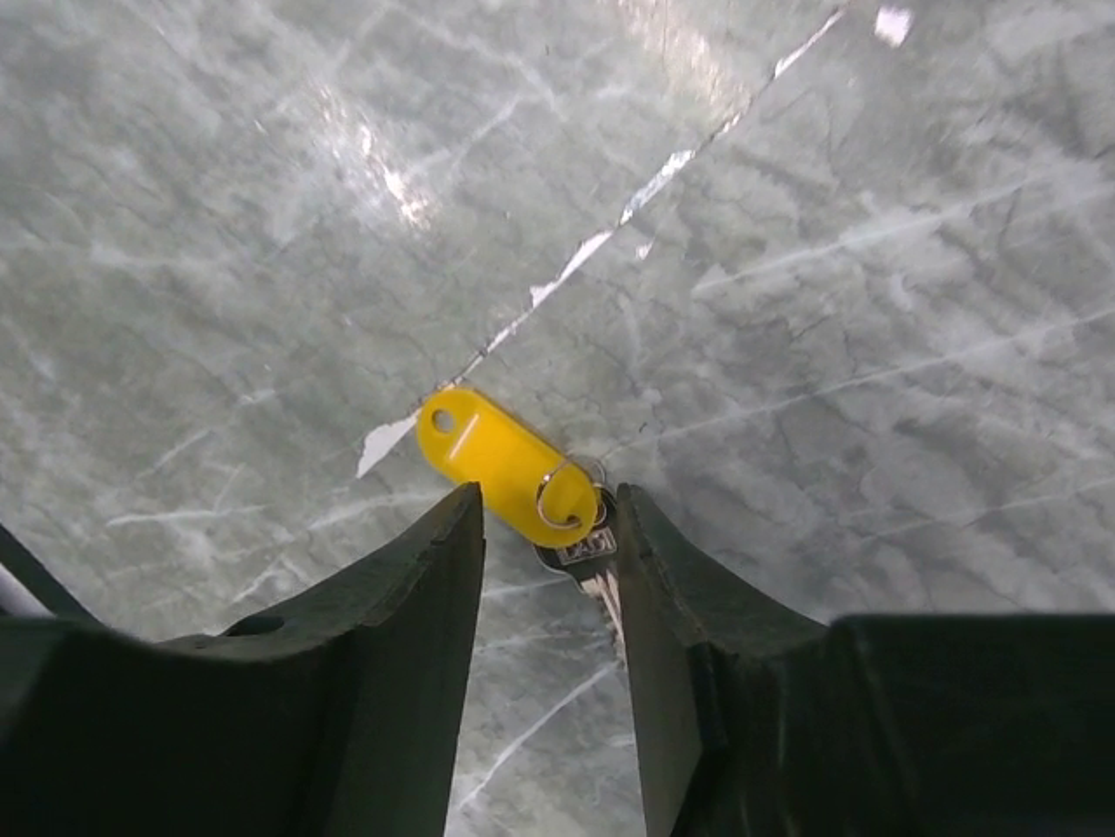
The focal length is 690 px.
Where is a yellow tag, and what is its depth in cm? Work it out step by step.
Pixel: (471, 440)
Opposite edges: (424, 404), (589, 530)
Apparent size = √((589 - 424)² + (530 - 404)²) = 208 px
Physical size ≈ 4.9 cm
Depth = focal length · physical size / apparent size = 690 · 4.9 / 208 = 16.3 cm
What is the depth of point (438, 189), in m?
0.151
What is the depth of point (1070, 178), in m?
0.127
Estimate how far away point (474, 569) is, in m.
0.135
